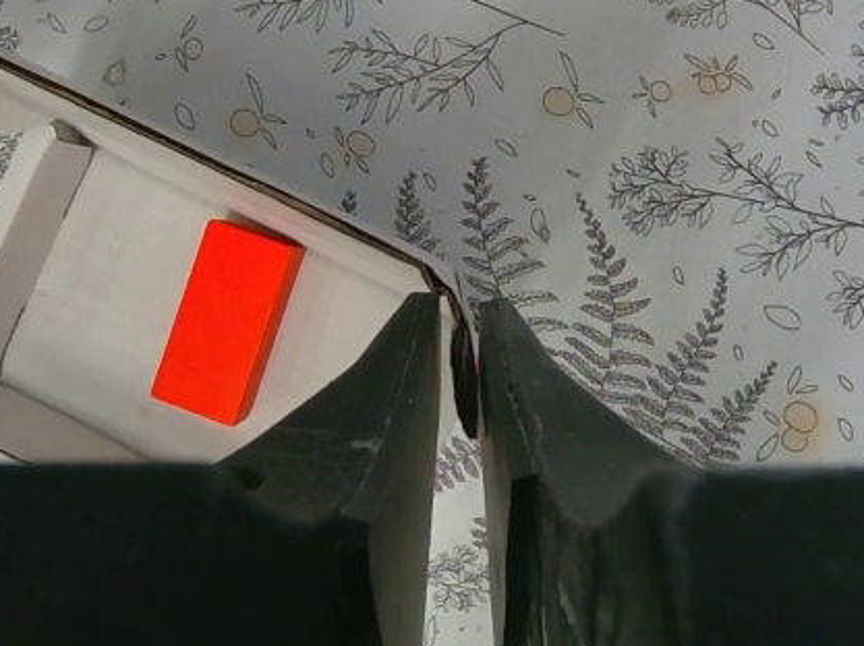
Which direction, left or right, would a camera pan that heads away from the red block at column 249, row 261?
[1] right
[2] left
[1] right
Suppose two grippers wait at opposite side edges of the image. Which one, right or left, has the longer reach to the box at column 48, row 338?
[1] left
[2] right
[2] right
